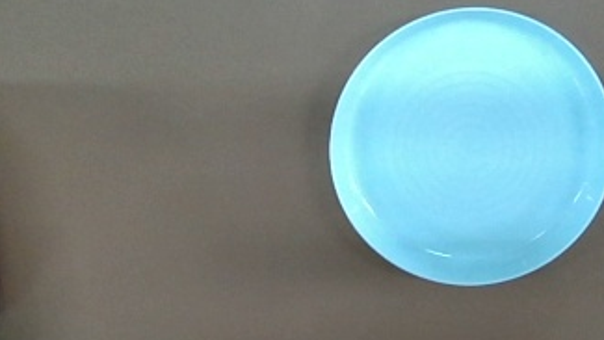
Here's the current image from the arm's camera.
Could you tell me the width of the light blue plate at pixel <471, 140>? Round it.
Measured across, the light blue plate at pixel <471, 140> comes to 0.18 metres.
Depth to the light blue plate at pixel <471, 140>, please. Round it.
The camera is separated from the light blue plate at pixel <471, 140> by 0.48 metres.
